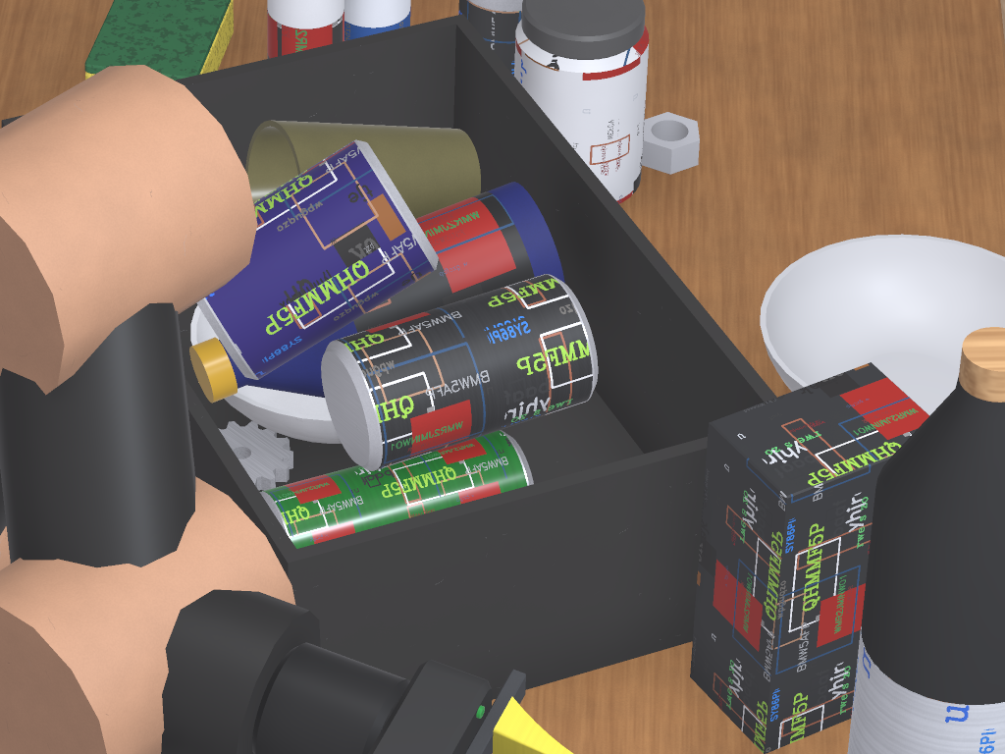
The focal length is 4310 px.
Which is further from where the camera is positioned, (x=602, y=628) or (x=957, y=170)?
(x=957, y=170)

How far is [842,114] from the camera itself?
2443 mm

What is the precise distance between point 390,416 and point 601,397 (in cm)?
20.2

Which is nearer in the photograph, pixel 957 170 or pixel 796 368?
pixel 796 368

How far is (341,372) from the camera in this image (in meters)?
2.069

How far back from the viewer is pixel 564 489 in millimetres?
1984

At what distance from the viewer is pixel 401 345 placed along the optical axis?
2.065 meters

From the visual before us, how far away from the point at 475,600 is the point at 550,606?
1.68 inches

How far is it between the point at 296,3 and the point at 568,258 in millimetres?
249

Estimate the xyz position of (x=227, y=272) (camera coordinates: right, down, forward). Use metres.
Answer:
(-0.108, -0.041, 1.683)

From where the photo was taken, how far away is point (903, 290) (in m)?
2.278

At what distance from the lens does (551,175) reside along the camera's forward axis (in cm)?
221.6

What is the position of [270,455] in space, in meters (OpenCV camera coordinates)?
(-0.117, 0.039, 2.168)

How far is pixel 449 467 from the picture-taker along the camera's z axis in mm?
2095

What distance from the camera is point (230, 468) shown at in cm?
198.7

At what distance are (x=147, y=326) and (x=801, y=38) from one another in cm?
92.8

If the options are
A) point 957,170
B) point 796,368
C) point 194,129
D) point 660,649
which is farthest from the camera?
point 957,170

